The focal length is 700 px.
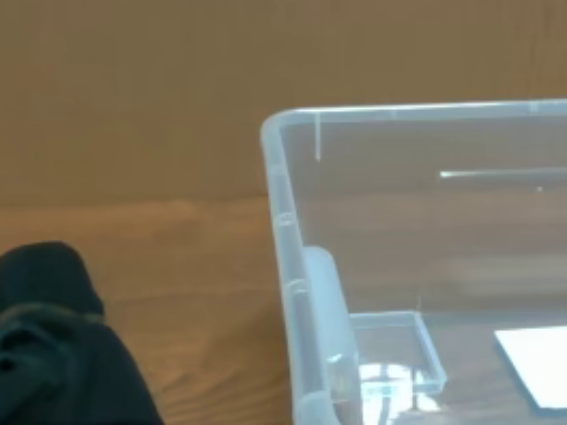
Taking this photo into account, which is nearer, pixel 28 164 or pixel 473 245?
pixel 473 245

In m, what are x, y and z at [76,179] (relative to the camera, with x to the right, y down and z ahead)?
(-0.183, -0.028, 0.628)

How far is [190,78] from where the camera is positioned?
1.956ft

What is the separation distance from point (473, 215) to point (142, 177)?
1.048 feet

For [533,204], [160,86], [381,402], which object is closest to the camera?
[381,402]

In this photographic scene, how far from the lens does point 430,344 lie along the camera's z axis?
0.407 metres

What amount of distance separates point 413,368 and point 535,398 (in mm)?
68

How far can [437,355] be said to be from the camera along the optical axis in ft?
1.306

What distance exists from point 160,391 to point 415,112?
8.36 inches

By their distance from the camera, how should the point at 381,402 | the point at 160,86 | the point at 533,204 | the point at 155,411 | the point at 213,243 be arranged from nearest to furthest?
the point at 155,411, the point at 381,402, the point at 533,204, the point at 213,243, the point at 160,86

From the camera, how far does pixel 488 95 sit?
611 millimetres

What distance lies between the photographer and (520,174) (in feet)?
1.362

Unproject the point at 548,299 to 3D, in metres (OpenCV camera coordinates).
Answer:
(0.172, 0.056, 0.442)

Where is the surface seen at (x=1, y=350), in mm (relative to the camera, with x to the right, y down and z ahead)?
(-146, 72, 360)

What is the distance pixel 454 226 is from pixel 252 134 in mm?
247

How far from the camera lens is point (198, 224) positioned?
58.5 cm

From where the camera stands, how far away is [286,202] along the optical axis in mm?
287

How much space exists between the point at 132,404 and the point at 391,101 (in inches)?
14.72

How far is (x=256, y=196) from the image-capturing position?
2.077 feet

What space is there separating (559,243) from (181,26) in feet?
1.113

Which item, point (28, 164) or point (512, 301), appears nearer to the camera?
point (512, 301)

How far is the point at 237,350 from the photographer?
0.417m

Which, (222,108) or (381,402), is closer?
(381,402)
